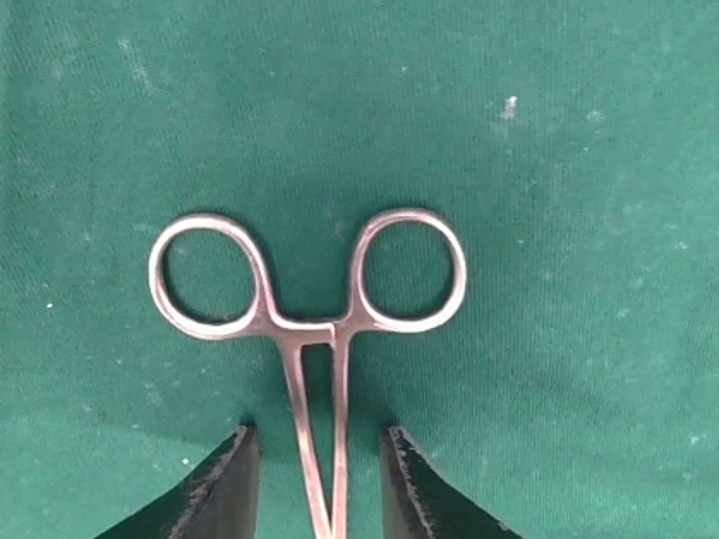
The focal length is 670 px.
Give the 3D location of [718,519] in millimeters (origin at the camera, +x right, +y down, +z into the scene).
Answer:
(90, 62, 162)

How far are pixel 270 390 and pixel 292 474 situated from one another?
0.086 ft

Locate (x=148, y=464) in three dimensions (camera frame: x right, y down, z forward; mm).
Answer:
(-48, 44, 148)

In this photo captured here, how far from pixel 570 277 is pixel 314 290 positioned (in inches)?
1.87

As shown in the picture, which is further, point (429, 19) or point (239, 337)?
point (239, 337)

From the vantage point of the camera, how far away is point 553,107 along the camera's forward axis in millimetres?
108

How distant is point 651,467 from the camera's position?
0.497 feet

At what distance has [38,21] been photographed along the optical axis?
100mm

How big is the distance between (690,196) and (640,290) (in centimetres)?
2.0

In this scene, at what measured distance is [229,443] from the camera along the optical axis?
5.12 inches

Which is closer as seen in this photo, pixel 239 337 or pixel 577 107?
pixel 577 107

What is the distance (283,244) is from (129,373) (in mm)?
45

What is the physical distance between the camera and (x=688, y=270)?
124mm

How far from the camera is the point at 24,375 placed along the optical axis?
0.134 metres

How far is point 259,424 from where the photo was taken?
0.467 feet

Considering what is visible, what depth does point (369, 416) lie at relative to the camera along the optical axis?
14.1 cm

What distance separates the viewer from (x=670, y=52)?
10.4 cm

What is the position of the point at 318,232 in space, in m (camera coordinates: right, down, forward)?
(-0.007, -0.006, 0.119)

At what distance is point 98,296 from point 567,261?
8.7 cm

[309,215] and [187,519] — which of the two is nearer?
[187,519]

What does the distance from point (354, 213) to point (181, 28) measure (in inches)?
1.56
